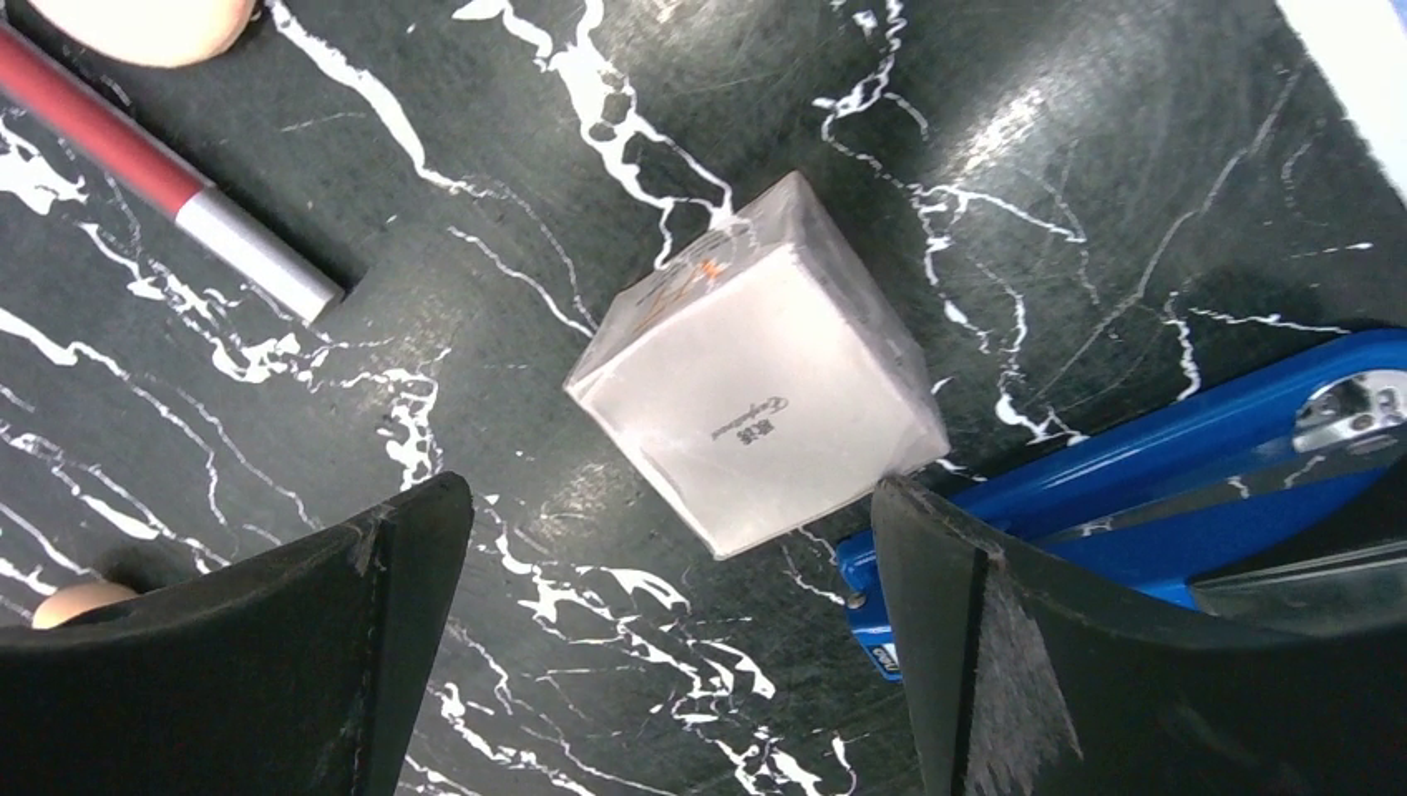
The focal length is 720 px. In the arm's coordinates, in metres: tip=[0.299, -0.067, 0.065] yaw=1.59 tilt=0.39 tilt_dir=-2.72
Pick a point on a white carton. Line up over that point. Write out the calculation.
White carton: at (749, 382)
Going straight down, the gripper lands at: (670, 479)
Offset right in the image ≈ 0.016 m
Offset up in the image ≈ 0.025 m
Image right, in the arm's axes = (cos(yaw), sin(yaw)) = (cos(1.59), sin(1.59)) = (-0.019, 1.000)
Image up, in the arm's axes = (-sin(yaw), cos(yaw)) = (-1.000, -0.019)
Move = offset right × image right + offset up × image up = 0.016 × (-0.019, 1.000) + 0.025 × (-1.000, -0.019) = (-0.025, 0.016) m
Target = tip + move = (0.299, -0.067) + (-0.025, 0.016) = (0.274, -0.051) m
Length of the move = √((-0.025)² + 0.016²) = 0.030 m
Lined up before moving (within 0.02 m)? 0.030 ≥ 0.02, so no
